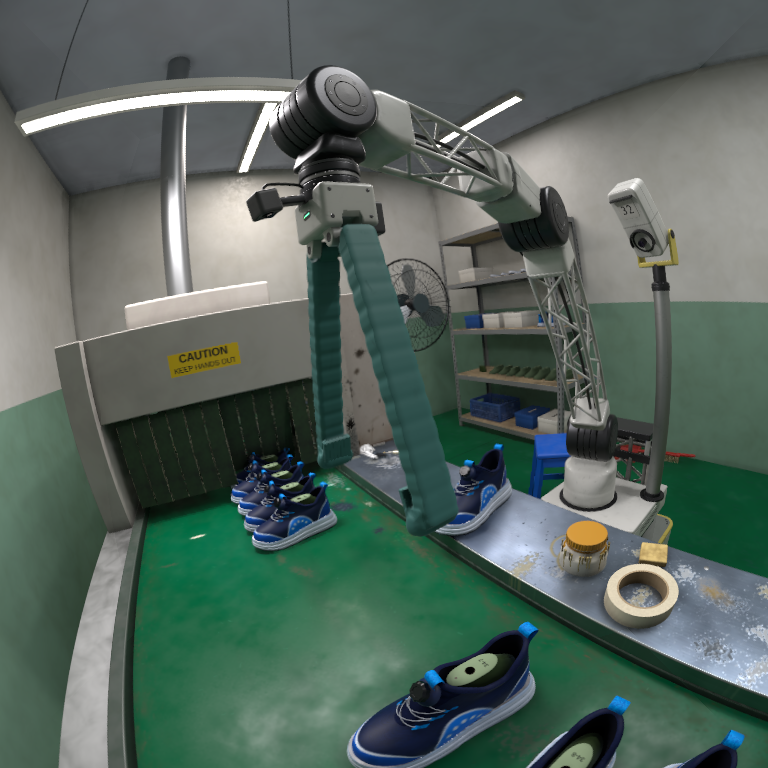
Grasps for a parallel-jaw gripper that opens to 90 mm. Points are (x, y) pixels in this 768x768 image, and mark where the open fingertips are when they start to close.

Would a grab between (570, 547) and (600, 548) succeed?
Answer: No

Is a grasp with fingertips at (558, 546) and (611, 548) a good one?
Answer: Yes

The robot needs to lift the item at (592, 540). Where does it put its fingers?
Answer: [[557, 550], [611, 547]]

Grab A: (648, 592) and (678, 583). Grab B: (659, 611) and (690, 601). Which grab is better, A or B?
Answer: A

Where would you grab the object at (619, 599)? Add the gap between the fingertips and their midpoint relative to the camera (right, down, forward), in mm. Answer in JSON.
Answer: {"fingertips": [[655, 601], [680, 607]], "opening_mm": 42, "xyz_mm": [394, 307, 325]}

